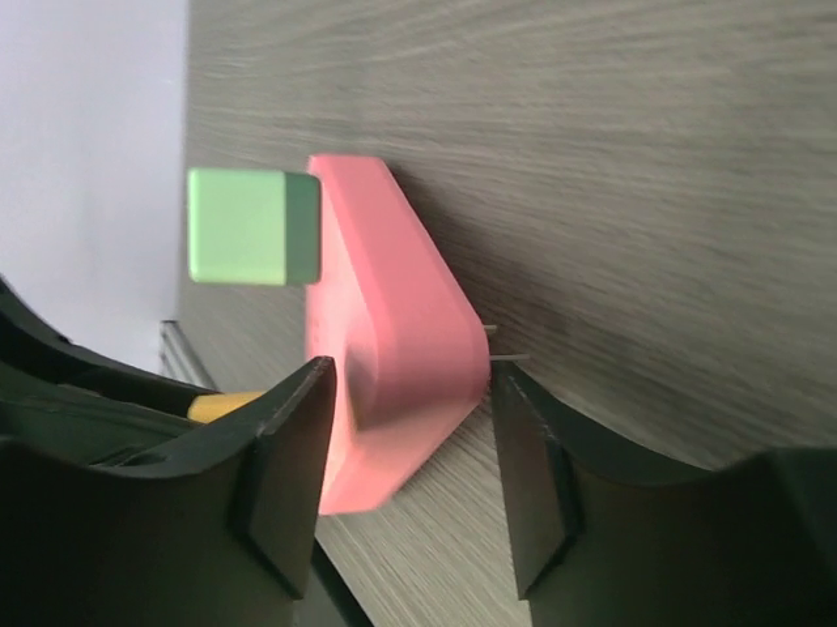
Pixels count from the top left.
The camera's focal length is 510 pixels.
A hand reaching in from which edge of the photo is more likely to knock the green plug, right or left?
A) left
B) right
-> A)
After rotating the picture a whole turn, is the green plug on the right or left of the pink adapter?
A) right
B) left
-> B)
